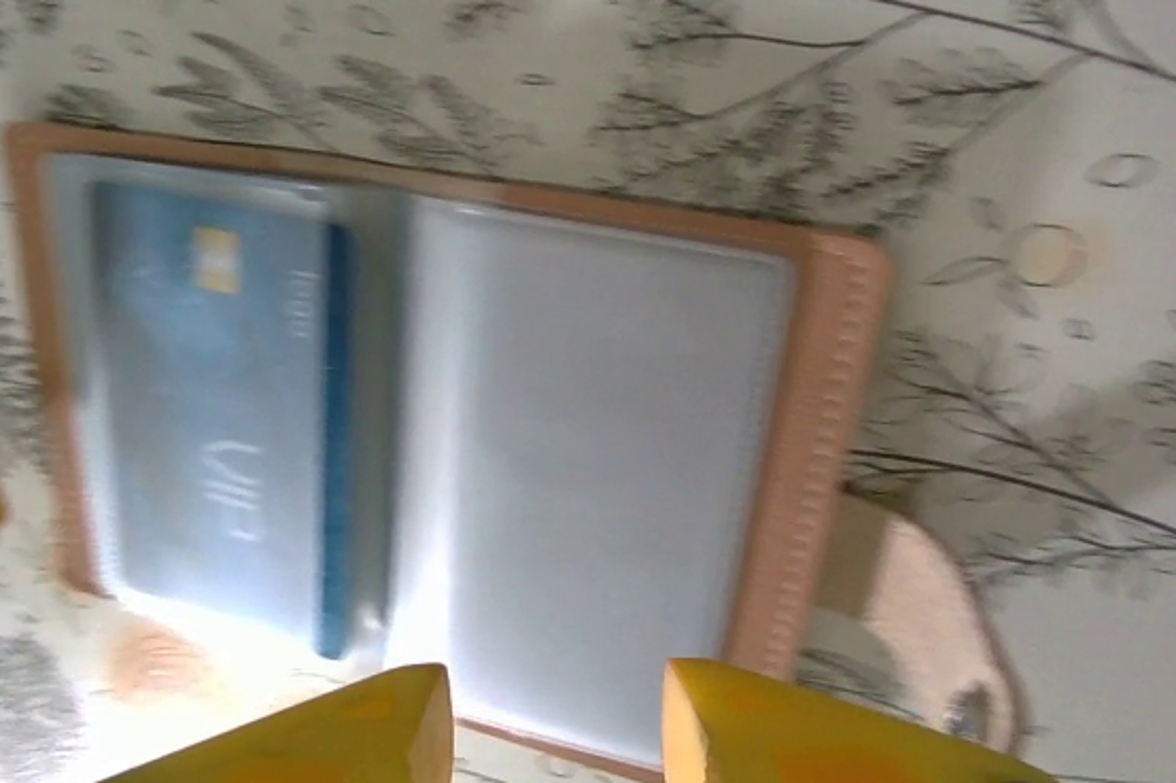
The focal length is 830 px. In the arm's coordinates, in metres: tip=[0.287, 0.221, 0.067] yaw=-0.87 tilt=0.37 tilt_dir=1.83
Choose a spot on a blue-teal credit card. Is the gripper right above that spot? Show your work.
Blue-teal credit card: pixel (223, 327)
Where the gripper would land: (647, 526)
Offset right in the picture ~ -0.076 m
Offset up in the picture ~ 0.030 m
Picture right, in the arm's axes = (cos(yaw), sin(yaw)) = (cos(-0.87), sin(-0.87)) = (0.645, -0.764)
Picture up, in the arm's axes = (-sin(yaw), cos(yaw)) = (0.764, 0.645)
Move = offset right * picture right + offset up * picture up = -0.076 * (0.645, -0.764) + 0.030 * (0.764, 0.645) = (-0.026, 0.077) m
Target = tip + move = (0.287, 0.221) + (-0.026, 0.077) = (0.261, 0.298) m
Length of the move = sqrt((-0.026)**2 + 0.077**2) = 0.081 m
Lined up (within 0.02 m)? 0.081 >= 0.02, so no
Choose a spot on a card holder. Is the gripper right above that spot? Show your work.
Card holder: pixel (606, 391)
Where the gripper would land: (647, 526)
Offset right in the picture ~ -0.007 m
Offset up in the picture ~ 0.023 m
Picture right, in the arm's axes = (cos(yaw), sin(yaw)) = (cos(-0.87), sin(-0.87)) = (0.645, -0.764)
Picture up, in the arm's axes = (-sin(yaw), cos(yaw)) = (0.764, 0.645)
Move = offset right * picture right + offset up * picture up = -0.007 * (0.645, -0.764) + 0.023 * (0.764, 0.645) = (0.013, 0.020) m
Target = tip + move = (0.287, 0.221) + (0.013, 0.020) = (0.300, 0.241) m
Length of the move = sqrt(0.013**2 + 0.020**2) = 0.024 m
Lined up (within 0.02 m)? 0.024 >= 0.02, so no
